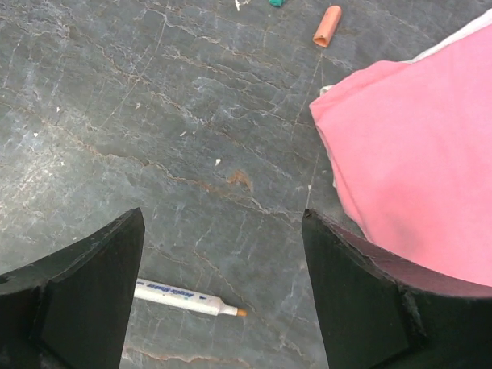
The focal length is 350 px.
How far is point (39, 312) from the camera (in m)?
0.066
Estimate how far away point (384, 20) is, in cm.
28.4
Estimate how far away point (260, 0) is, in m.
0.276
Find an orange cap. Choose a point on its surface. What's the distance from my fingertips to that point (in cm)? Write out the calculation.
Where the fingertips would meet: pixel (222, 216), depth ~ 15.0 cm
Orange cap: pixel (324, 34), depth ~ 26.7 cm
Ahead = object depth - fingertip depth = 26.7 - 15.0 = 11.7 cm
Right of the fingertips ~ 7.7 cm
Down from the fingertips ~ -12.7 cm
Distance = sqrt(ahead**2 + right**2 + down**2) = sqrt(11.7**2 + 7.7**2 + (-12.7)**2) = 18.9 cm
